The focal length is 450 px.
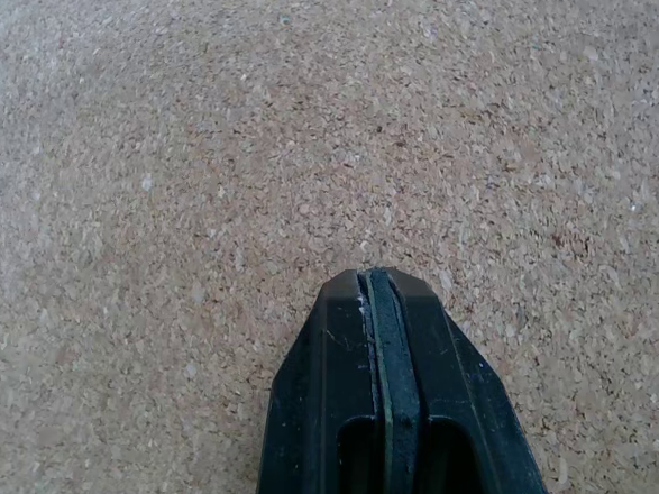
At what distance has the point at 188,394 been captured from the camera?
0.10 meters

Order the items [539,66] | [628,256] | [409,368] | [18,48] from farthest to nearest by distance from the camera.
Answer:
1. [18,48]
2. [539,66]
3. [628,256]
4. [409,368]

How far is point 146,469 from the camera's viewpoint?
99mm

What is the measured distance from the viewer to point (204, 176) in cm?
12.5

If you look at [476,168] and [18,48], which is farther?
[18,48]

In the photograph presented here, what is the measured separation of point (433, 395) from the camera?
60 millimetres

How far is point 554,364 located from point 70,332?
0.386ft

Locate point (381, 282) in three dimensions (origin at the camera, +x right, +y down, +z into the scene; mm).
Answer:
(10, 7, 88)

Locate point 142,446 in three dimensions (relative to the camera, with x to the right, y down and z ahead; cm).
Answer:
(-4.3, 4.6, 10.1)

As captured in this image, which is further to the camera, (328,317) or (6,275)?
(6,275)

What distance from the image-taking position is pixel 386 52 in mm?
128

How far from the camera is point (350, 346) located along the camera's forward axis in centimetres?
6.7

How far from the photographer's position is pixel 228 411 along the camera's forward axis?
0.10 m

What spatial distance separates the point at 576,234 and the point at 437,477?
0.222 ft

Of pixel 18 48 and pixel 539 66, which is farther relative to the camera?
pixel 18 48

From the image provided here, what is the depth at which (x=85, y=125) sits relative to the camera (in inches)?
5.55

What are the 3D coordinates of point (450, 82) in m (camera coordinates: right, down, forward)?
(0.033, -0.045, 0.121)

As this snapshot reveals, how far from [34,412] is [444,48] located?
5.72 inches

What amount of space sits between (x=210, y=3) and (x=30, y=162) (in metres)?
0.08

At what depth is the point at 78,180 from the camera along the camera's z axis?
13.3 centimetres

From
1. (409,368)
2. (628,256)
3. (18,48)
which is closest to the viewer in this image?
(409,368)

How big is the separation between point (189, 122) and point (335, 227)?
5.8 centimetres

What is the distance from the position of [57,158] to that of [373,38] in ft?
0.34
